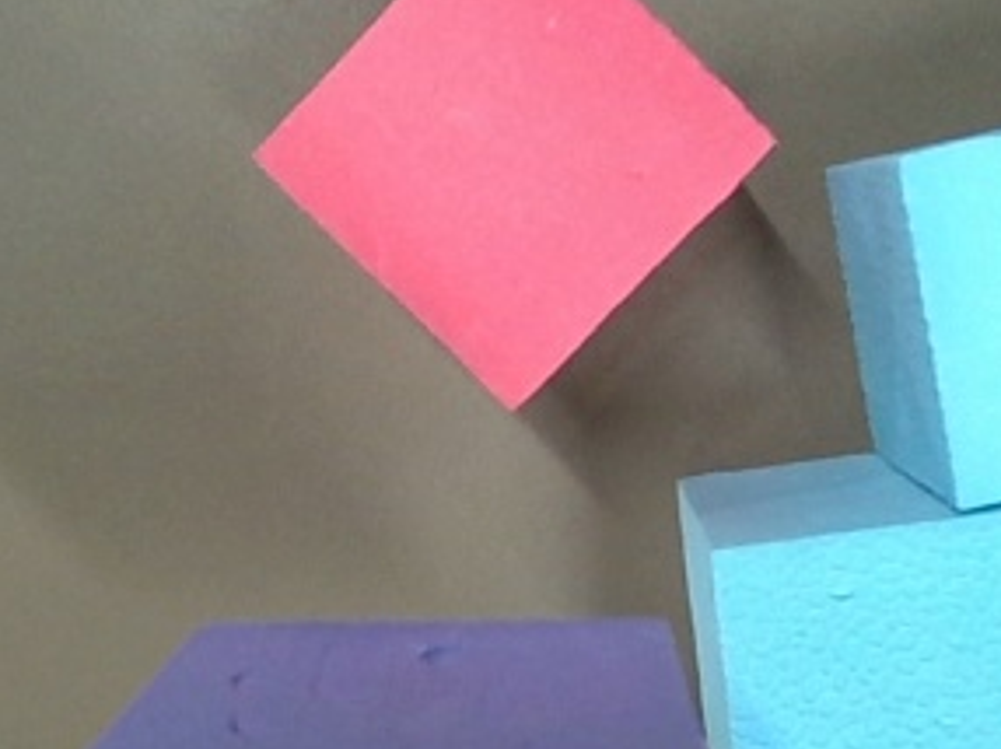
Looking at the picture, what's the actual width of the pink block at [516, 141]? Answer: Close to 0.060m.
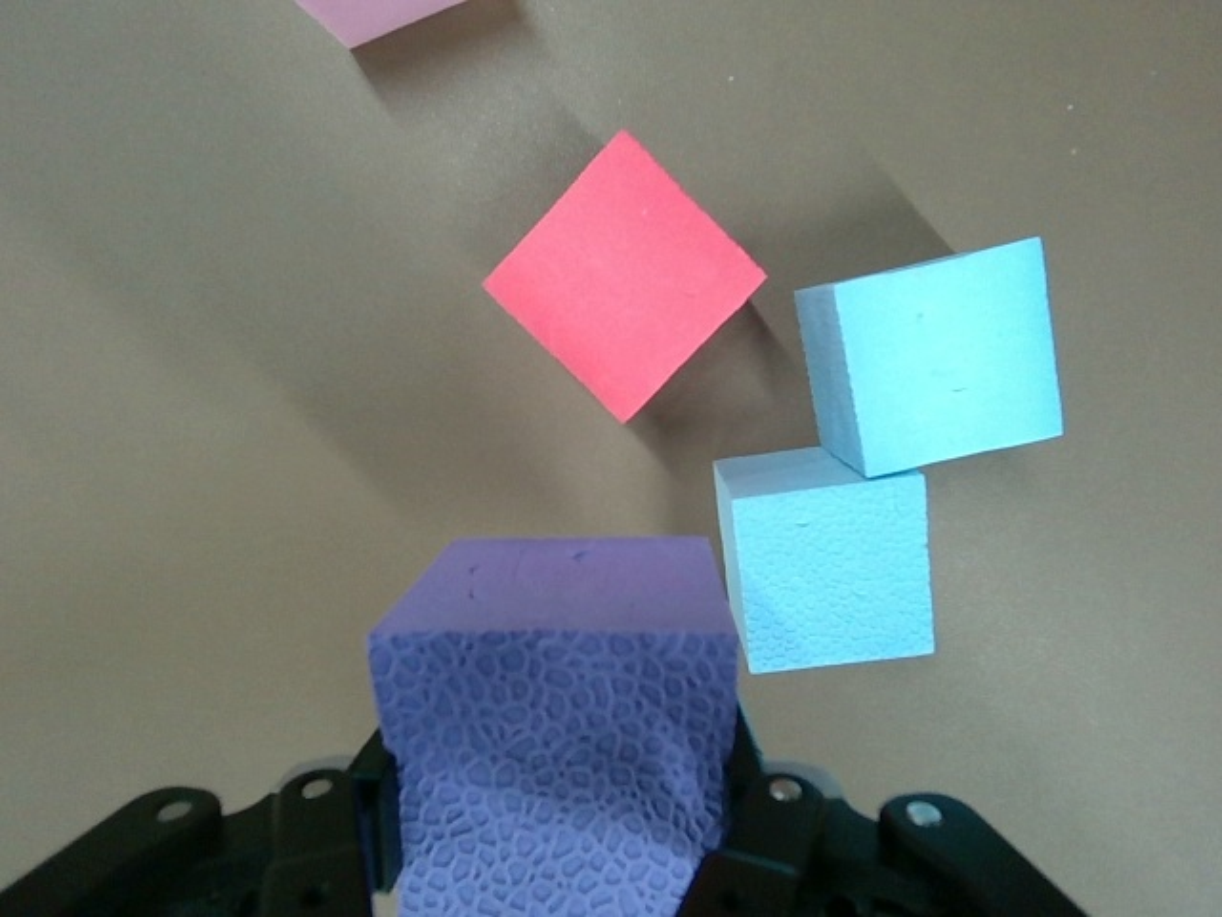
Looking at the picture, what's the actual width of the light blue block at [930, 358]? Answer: Close to 0.076m.
